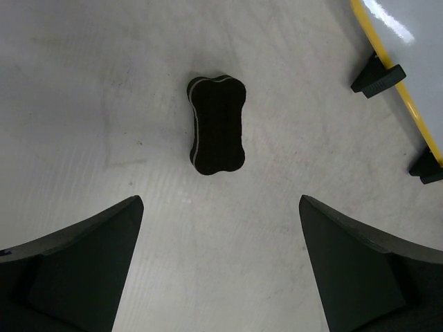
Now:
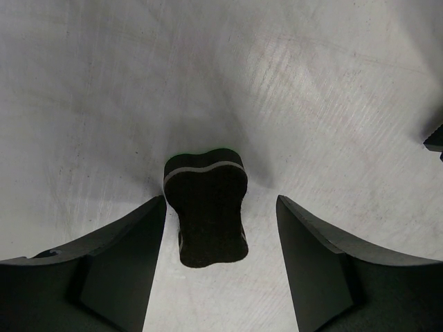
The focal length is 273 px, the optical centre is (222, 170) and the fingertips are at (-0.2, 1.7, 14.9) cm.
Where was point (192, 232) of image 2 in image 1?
[206, 135]
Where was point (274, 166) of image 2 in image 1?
[259, 96]
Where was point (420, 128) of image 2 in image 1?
[346, 78]
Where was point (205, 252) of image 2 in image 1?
[214, 157]
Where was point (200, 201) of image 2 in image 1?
[216, 106]
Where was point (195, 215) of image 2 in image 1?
[211, 118]
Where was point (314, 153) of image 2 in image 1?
[284, 89]
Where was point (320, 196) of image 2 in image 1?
[290, 126]
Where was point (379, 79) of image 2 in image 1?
[319, 39]
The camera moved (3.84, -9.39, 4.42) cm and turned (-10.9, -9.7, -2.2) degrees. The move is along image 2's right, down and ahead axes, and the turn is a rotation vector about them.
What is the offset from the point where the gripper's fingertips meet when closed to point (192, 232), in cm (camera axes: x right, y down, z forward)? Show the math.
In image 1: (206, 135)
Lens distortion: small
With the camera's turn undone = (206, 135) rotated by (10.9, 9.7, 2.2) degrees = (255, 80)
Parallax in y = 80 - 232 = -152 px
Pixels from centre = 80 - 170 = -90 px
Depth = (focal length * move down - pixels from centre * move ahead) / parallax = (273 * (-9.39) - (-90) * 4.42) / (-152) = (-2563.47 - (-397.8)) / (-152) = -2165.67 / (-152) = 14.2 cm
Right of the camera = (x - centre x) * depth / focal length = (192 - 222) * 14.2 / 273 = -1.6 cm
Down from the camera = (y - centre y) * depth / focal length = (232 - 170) * 14.2 / 273 = 3.2 cm
Offset = (right, down, depth) - fingertips = (-1.6, 3.2, 14.2) - (-0.2, 1.7, 14.9) = (-1.4, 1.5, -0.7) cm
Between the fingers? yes
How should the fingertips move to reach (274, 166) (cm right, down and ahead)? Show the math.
In image 1: (259, 96)
Lens distortion: small
With the camera's turn undone = (259, 96) rotated by (10.9, 9.7, 2.2) degrees = (317, 34)
Parallax in y = 34 - 166 = -132 px
Pixels from centre = 34 - 170 = -136 px
Depth = (focal length * move down - pixels from centre * move ahead) / parallax = (273 * (-9.39) - (-136) * 4.42) / (-132) = (-2563.47 - (-601.12)) / (-132) = -1962.35 / (-132) = 14.9 cm
Right of the camera = (x - centre x) * depth / focal length = (274 - 222) * 14.9 / 273 = 2.8 cm
Down from the camera = (y - centre y) * depth / focal length = (166 - 170) * 14.9 / 273 = -0.2 cm
Offset = (right, down, depth) - fingertips = (2.8, -0.2, 14.9) - (-0.2, 1.7, 14.9) = (3.0, -1.9, 0.0) cm
Between the fingers? maybe
